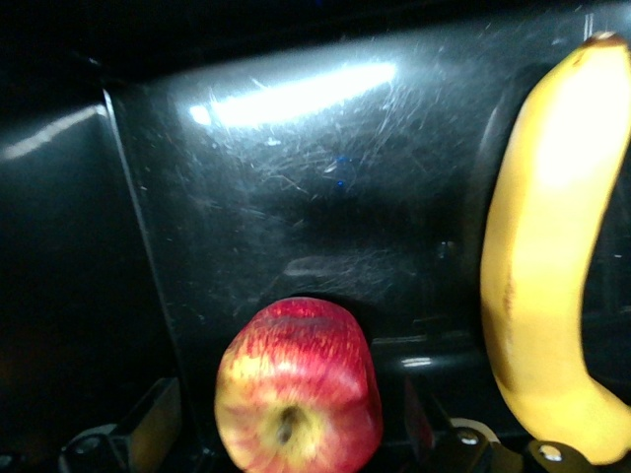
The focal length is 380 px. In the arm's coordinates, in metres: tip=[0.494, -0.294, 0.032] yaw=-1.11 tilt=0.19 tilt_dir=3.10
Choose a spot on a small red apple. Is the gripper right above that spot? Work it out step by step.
Small red apple: pixel (299, 388)
Going straight down, the gripper lands at: (294, 385)
Error right in the picture ≈ 0.006 m
Error up in the picture ≈ 0.016 m
Picture right, in the arm's axes = (cos(yaw), sin(yaw)) = (cos(-1.11), sin(-1.11)) = (0.445, -0.896)
Picture up, in the arm's axes = (-sin(yaw), cos(yaw)) = (0.896, 0.445)
Move = error right · picture right + error up · picture up = 0.006 · (0.445, -0.896) + 0.016 · (0.896, 0.445) = (0.017, 0.002) m
Target = tip + move = (0.494, -0.294) + (0.017, 0.002) = (0.511, -0.292) m
Length of the move = √(0.017² + 0.002²) = 0.017 m
Lined up (within 0.02 m)? 0.017 < 0.02, so yes
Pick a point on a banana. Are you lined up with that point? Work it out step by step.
Banana: pixel (548, 267)
Going straight down, the gripper lands at: (294, 385)
Error right in the picture ≈ 0.100 m
Error up in the picture ≈ 0.053 m
Picture right, in the arm's axes = (cos(yaw), sin(yaw)) = (cos(-1.11), sin(-1.11)) = (0.445, -0.896)
Picture up, in the arm's axes = (-sin(yaw), cos(yaw)) = (0.896, 0.445)
Move = error right · picture right + error up · picture up = 0.100 · (0.445, -0.896) + 0.053 · (0.896, 0.445) = (0.092, -0.066) m
Target = tip + move = (0.494, -0.294) + (0.092, -0.066) = (0.586, -0.360) m
Length of the move = √(0.092² + (-0.066)²) = 0.113 m
Lined up (within 0.02 m)? 0.113 ≥ 0.02, so no
